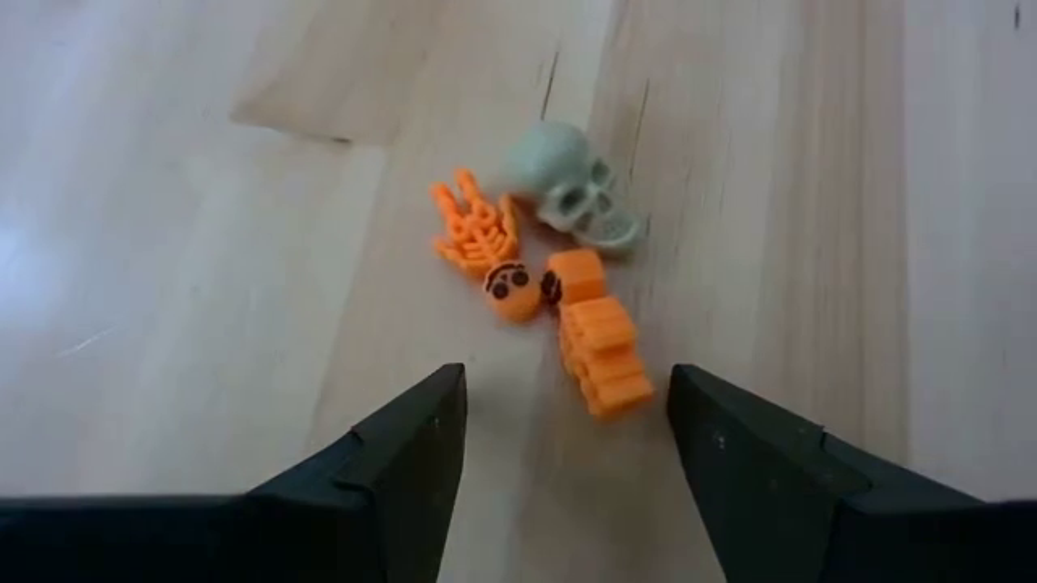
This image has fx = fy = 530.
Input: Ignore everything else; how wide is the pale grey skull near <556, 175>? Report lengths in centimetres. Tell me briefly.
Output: 1.7 centimetres, roughly.
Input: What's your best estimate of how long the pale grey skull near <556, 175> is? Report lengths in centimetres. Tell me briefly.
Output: 3.1 centimetres end to end.
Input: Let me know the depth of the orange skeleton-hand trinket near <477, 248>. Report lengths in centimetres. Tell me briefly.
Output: Estimated at 10.9 centimetres.
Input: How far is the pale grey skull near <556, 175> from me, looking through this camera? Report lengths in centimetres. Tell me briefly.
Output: Looks like 10.5 centimetres.
